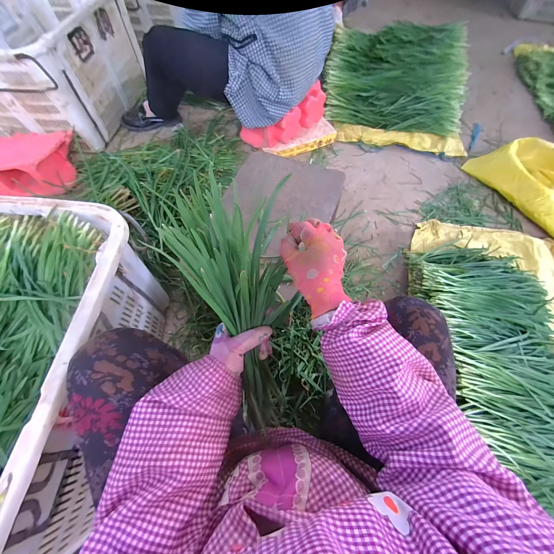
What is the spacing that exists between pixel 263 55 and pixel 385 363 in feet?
2.91

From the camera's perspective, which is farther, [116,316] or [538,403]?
[538,403]

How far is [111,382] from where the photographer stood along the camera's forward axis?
311 millimetres

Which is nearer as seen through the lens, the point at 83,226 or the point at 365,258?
the point at 83,226

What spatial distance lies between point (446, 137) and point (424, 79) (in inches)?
9.90

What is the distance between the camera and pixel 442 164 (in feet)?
3.35

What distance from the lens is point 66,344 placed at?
0.35m

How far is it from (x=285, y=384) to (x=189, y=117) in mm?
1189

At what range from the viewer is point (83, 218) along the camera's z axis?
462mm

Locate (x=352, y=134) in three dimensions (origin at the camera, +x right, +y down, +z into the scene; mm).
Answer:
(327, -617, 1072)

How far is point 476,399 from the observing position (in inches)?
20.97

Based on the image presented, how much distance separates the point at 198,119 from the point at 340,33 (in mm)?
866

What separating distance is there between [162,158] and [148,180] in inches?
4.24

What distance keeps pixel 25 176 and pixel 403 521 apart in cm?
136.9

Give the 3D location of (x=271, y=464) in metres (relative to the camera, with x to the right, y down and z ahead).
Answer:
(-0.006, 0.225, 0.296)

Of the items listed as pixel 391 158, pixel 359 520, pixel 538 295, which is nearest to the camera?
pixel 359 520

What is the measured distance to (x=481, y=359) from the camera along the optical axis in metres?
0.57

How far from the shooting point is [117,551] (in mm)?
237

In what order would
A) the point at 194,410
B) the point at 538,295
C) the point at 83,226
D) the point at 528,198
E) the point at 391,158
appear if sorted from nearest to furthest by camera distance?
the point at 194,410, the point at 83,226, the point at 538,295, the point at 528,198, the point at 391,158

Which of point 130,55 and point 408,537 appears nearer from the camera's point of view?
point 408,537

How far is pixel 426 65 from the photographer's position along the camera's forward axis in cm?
103.4

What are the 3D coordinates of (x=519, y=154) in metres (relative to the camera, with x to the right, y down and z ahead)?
(0.943, -0.477, 0.960)

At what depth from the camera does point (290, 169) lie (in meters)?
0.70
